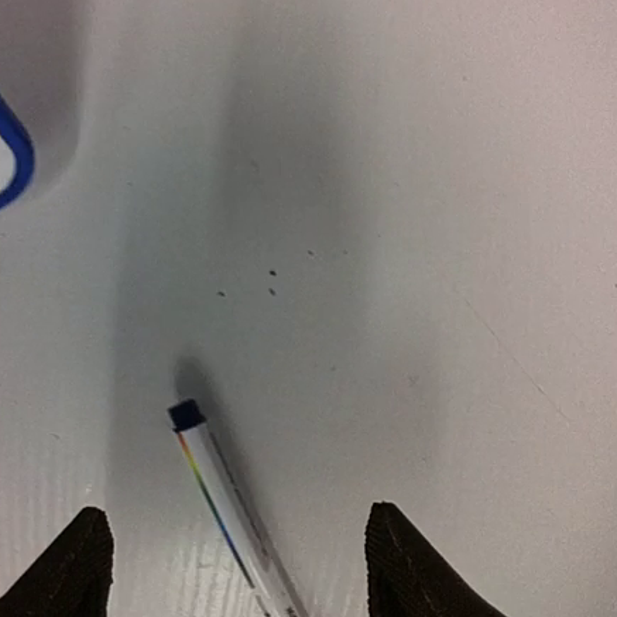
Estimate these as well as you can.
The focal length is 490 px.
Ignoring sideways offset, the marker is ahead of the fingertips along the approach axis by 2.5 cm.
Centering the claw on the marker means moving it 0.3 cm right and 5.5 cm down.
